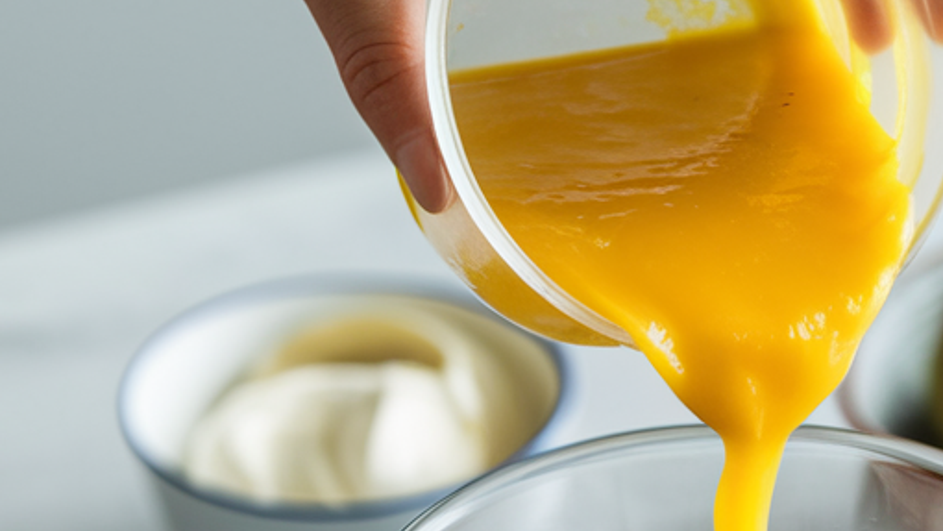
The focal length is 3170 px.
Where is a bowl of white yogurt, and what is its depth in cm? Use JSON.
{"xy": [333, 407], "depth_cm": 95.7}
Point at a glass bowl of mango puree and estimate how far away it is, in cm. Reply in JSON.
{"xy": [690, 74], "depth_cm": 64.1}
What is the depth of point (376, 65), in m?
0.671
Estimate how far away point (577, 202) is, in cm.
63.0
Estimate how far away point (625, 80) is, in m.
0.639
